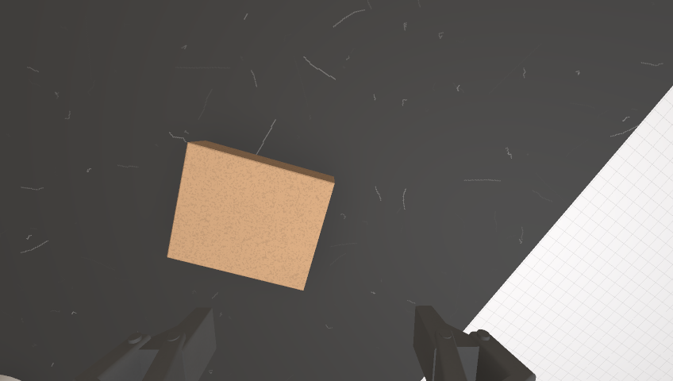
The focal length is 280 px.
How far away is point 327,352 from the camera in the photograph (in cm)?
28.3

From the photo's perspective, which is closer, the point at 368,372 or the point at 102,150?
the point at 102,150

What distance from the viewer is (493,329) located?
3.750ft

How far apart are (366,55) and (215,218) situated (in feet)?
0.570

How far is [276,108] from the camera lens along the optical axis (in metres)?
0.233

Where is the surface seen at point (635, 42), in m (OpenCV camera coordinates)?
(0.241, -0.119, 0.229)

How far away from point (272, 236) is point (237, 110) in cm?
10.6

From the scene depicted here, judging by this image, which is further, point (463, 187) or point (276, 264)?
point (463, 187)

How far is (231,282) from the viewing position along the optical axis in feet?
0.868

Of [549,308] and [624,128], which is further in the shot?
[549,308]

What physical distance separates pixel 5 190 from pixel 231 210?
0.203m

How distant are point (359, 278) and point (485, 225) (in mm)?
125

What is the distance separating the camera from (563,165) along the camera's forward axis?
0.817 feet

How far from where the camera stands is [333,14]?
8.65 inches

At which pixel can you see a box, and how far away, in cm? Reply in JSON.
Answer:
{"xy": [248, 214], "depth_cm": 21.7}

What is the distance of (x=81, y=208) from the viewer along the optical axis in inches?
9.69

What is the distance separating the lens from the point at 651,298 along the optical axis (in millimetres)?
1132

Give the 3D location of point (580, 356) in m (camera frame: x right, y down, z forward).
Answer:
(1.014, 0.691, 1.181)
